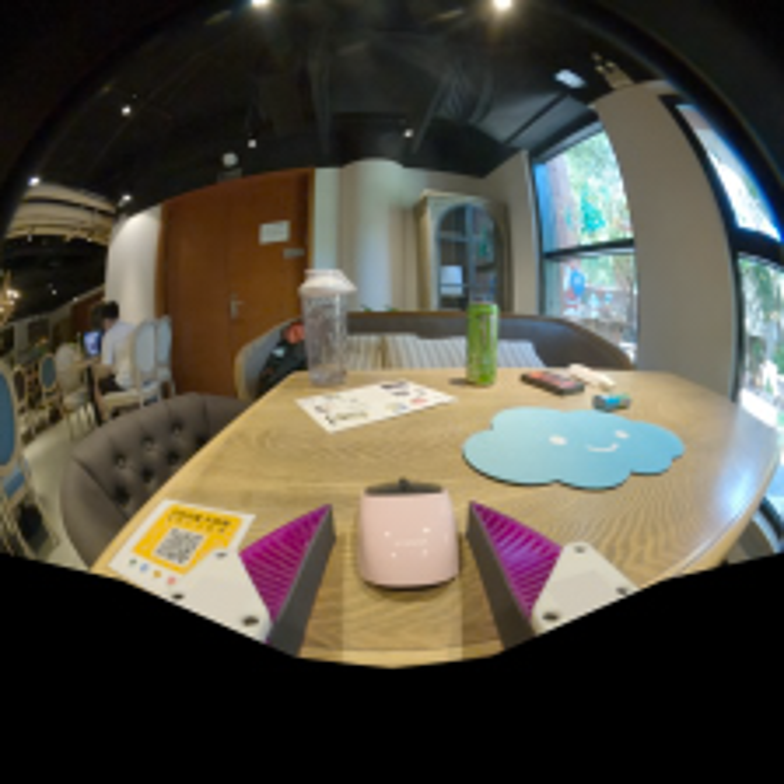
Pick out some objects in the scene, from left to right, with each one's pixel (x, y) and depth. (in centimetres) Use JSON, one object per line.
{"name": "white chair", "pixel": [145, 386], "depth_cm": 190.5}
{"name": "white chair", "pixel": [162, 330], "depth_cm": 228.9}
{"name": "yellow QR code card", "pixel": [173, 540], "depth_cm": 16.1}
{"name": "white plastic object", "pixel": [218, 586], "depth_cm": 7.1}
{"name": "white printed paper", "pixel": [271, 232], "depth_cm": 269.3}
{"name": "clear plastic bottle", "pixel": [323, 299], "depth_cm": 51.1}
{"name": "white printed paper", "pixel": [383, 400], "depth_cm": 47.6}
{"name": "pink computer mouse", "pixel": [407, 530], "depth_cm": 15.8}
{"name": "glass door cabinet", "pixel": [460, 239], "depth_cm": 254.5}
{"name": "green can", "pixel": [481, 355], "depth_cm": 54.0}
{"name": "white plastic object", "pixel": [579, 372], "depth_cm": 60.3}
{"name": "white plastic object", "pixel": [582, 579], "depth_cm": 7.0}
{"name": "blue cloud-shaped mat", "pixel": [589, 449], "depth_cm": 28.4}

